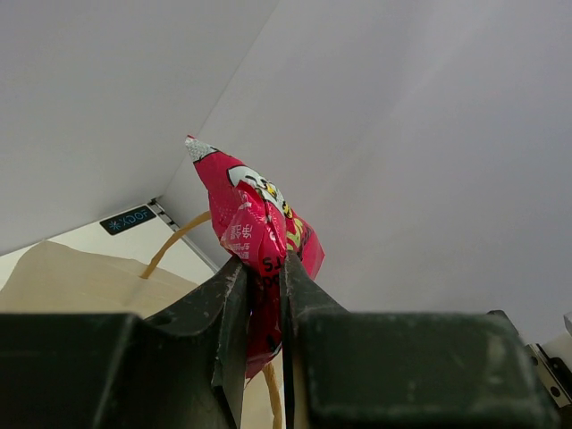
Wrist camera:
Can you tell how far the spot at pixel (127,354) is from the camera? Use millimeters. Roughly 37 mm.
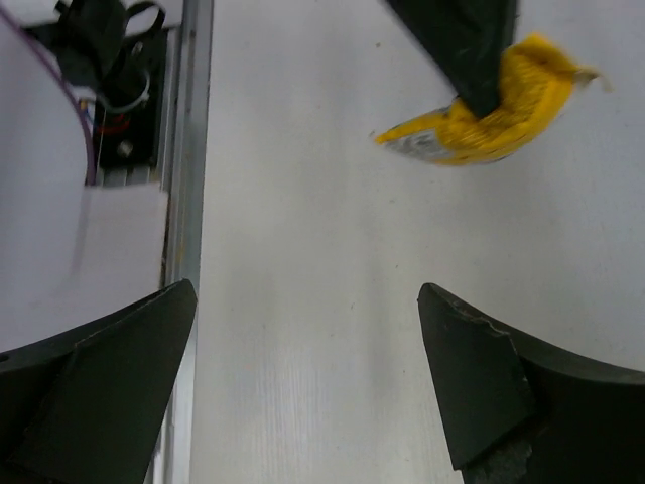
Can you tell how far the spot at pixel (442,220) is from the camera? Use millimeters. Roughly 387 mm.
